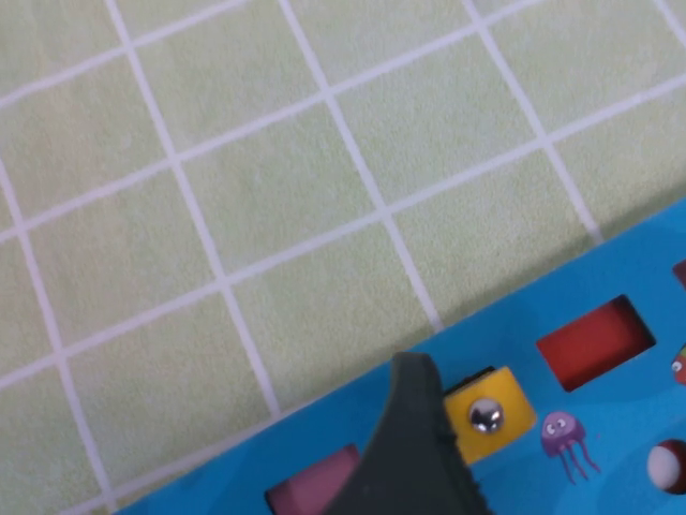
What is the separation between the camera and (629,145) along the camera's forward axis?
173mm

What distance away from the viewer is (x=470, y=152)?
0.576ft

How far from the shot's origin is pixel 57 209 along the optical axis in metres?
0.184

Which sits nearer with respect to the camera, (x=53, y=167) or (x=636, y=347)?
(x=636, y=347)

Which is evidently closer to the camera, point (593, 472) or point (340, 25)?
point (593, 472)

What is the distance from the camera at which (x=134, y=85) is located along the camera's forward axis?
190mm

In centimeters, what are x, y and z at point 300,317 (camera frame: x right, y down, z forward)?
(-1.1, 1.4, 17.0)

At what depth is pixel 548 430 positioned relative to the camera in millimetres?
153

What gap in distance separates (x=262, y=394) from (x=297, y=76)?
0.292ft

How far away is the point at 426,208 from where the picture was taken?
173 millimetres

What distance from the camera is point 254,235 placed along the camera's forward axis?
17.6 cm

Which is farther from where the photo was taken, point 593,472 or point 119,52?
point 119,52

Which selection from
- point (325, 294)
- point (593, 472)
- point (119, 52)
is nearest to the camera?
point (593, 472)

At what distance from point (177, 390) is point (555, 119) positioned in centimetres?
12.3

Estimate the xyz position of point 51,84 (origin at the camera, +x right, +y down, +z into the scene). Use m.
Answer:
(-0.086, -0.053, 0.193)

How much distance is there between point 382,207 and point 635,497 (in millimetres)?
91

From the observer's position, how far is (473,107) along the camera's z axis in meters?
0.179

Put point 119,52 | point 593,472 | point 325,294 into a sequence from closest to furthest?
point 593,472
point 325,294
point 119,52

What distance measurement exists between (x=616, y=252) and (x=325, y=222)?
73 mm

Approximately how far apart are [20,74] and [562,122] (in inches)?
6.15

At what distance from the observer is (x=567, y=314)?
6.20 inches

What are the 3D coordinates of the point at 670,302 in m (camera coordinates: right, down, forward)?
(0.078, 0.009, 0.157)

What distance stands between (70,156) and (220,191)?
0.149 feet
